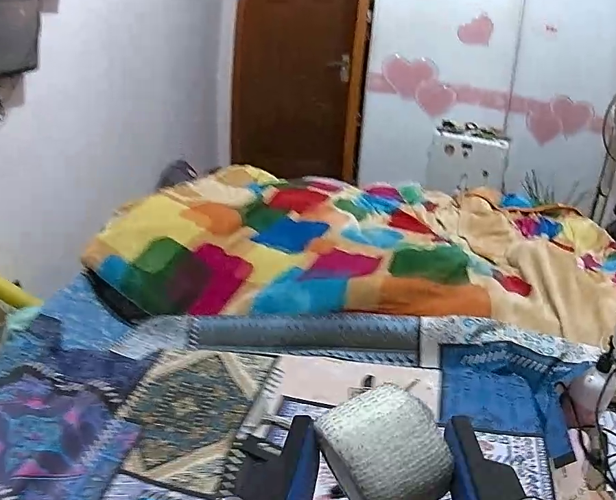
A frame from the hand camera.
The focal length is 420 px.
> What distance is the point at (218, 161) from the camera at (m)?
3.02 metres
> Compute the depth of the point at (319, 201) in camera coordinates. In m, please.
1.09 metres
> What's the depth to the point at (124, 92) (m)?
1.72 metres
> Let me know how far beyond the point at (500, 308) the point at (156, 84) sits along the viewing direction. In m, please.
1.39 metres
